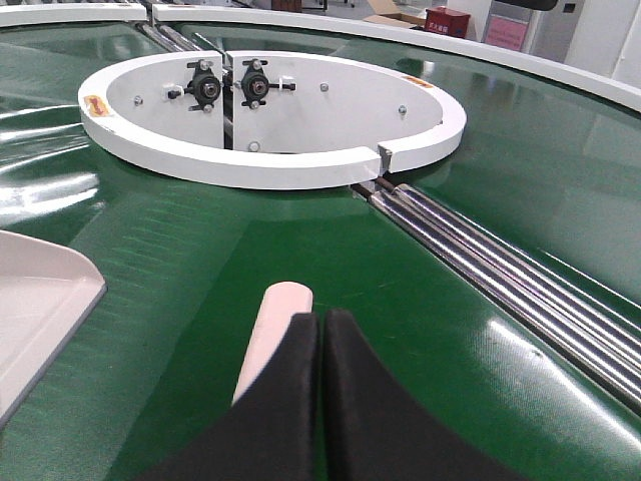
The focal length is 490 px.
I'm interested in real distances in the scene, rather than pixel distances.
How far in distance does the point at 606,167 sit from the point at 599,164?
0.038ft

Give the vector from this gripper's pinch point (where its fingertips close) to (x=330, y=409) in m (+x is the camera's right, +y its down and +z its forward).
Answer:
(0.002, 0.008, -0.017)

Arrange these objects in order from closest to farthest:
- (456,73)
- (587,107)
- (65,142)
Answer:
(65,142) → (587,107) → (456,73)

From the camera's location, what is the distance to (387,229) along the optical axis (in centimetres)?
57.5

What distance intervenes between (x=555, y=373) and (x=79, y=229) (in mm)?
465

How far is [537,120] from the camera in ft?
3.312

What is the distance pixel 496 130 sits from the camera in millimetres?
928

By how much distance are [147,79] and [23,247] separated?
1.878 feet

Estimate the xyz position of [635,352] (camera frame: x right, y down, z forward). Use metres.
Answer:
(0.278, 0.113, 0.439)

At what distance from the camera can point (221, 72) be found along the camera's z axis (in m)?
1.042

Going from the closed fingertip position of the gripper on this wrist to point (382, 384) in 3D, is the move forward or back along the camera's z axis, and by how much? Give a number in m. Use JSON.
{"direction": "back", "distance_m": 0.035}

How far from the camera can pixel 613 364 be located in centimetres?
42.5

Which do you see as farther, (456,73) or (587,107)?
(456,73)

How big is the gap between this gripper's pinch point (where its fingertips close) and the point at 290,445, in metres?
0.055

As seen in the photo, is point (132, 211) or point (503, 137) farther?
point (503, 137)

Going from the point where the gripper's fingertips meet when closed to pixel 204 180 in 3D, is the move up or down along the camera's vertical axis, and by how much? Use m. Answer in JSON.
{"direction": "up", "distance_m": 0.083}

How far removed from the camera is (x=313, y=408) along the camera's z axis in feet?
0.318

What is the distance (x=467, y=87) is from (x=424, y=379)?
95.3cm

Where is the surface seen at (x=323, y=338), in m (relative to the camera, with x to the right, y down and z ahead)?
(0.001, 0.024, 0.104)

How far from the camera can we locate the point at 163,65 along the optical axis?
3.114 ft

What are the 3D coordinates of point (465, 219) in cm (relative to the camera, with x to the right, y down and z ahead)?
(18.1, -0.5, 61.9)

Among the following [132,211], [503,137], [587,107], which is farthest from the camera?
[587,107]

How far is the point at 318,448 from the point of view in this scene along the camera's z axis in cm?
33.0

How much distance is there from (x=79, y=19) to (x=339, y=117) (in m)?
0.765

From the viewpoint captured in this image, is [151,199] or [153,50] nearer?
[151,199]

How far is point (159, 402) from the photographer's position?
0.347 m

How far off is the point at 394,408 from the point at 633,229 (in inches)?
27.01
